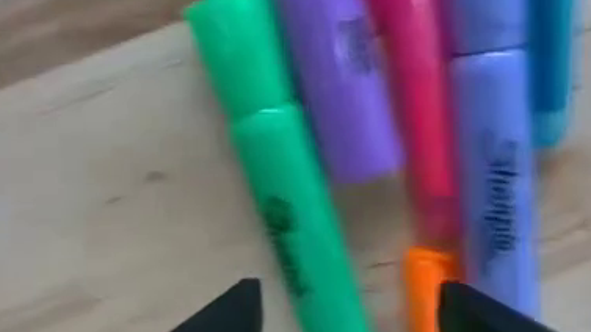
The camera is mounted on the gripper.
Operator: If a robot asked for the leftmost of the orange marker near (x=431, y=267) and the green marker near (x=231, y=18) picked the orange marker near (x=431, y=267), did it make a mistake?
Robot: yes
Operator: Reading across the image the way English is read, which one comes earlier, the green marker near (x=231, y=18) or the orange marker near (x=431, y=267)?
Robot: the green marker
